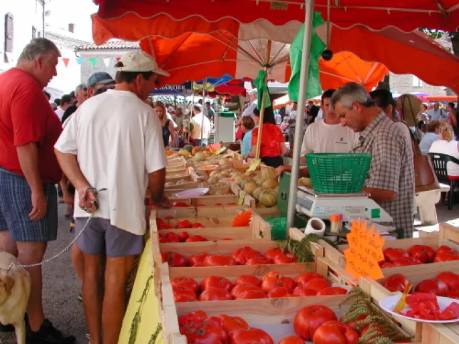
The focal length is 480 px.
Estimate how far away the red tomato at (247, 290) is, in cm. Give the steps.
Edges: (231, 292), (263, 291)
True size ≈ 14.1 cm
Size in pixels = √((263 − 231)² + (292 − 291)²) = 32 px
Distance from the camera = focal length × true size / size in pixels = 480 × 14.1 / 32 = 211.5 cm
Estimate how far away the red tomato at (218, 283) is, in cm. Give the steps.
Edges: (200, 283), (233, 284)
True size ≈ 15.7 cm
Size in pixels = √((233 − 200)² + (284 − 283)²) = 33 px
Distance from the camera = focal length × true size / size in pixels = 480 × 15.7 / 33 = 228.4 cm
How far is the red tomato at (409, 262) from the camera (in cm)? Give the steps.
Edges: (392, 262), (418, 259)
True size ≈ 13.6 cm
Size in pixels = √((418 − 392)² + (262 − 259)²) = 26 px
Distance from the camera = focal length × true size / size in pixels = 480 × 13.6 / 26 = 251.1 cm
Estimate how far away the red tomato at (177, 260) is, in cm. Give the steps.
Edges: (169, 259), (187, 259)
True size ≈ 10.4 cm
Size in pixels = 187 − 169 = 18 px
Distance from the camera = focal length × true size / size in pixels = 480 × 10.4 / 18 = 277.3 cm
